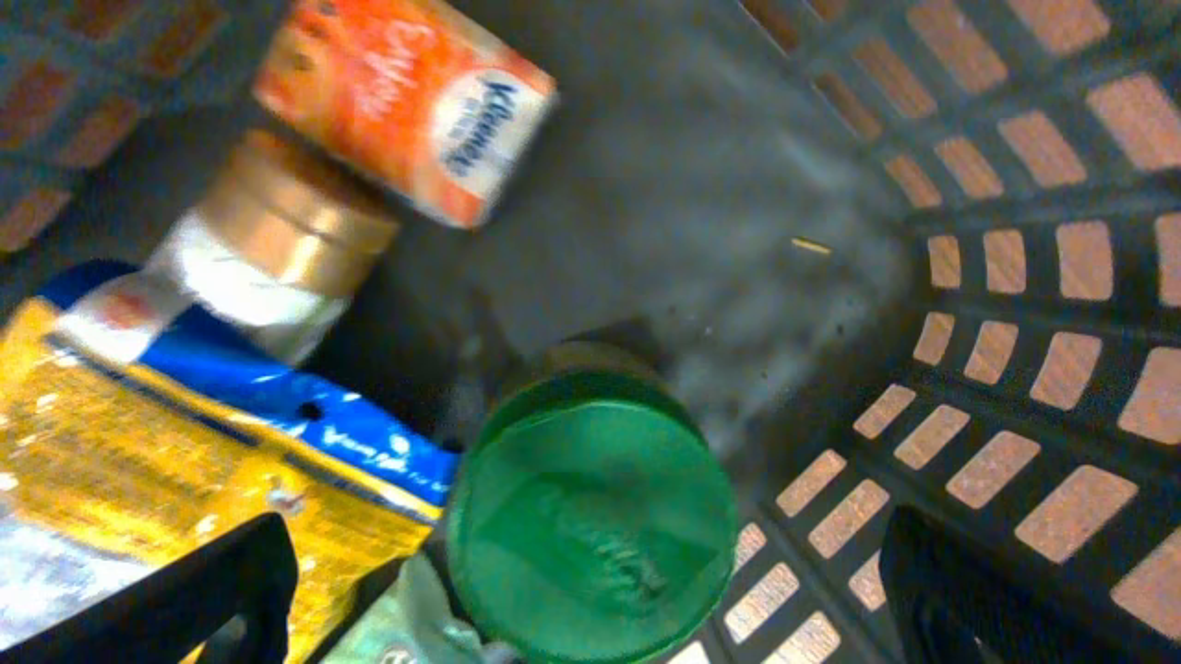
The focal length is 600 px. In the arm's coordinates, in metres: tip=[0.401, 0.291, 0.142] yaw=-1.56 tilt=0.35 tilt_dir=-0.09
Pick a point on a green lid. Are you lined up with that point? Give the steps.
Green lid: at (593, 524)
Going straight down, the gripper lands at: (581, 465)
Offset right in the picture ≈ 0.003 m
Offset up in the picture ≈ -0.013 m
Picture right, in the arm's axes = (cos(yaw), sin(yaw)) = (cos(-1.56), sin(-1.56)) = (0.011, -1.000)
Picture up, in the arm's axes = (-sin(yaw), cos(yaw)) = (1.000, 0.011)
Move = offset right · picture right + offset up · picture up = 0.003 · (0.011, -1.000) + (-0.013) · (1.000, 0.011) = (-0.013, -0.003) m
New position = tip + move = (0.401, 0.291) + (-0.013, -0.003) = (0.388, 0.288) m
Distance to move = √((-0.013)² + (-0.003)²) = 0.013 m
Lined up (within 0.02 m)? 0.013 < 0.02, so yes
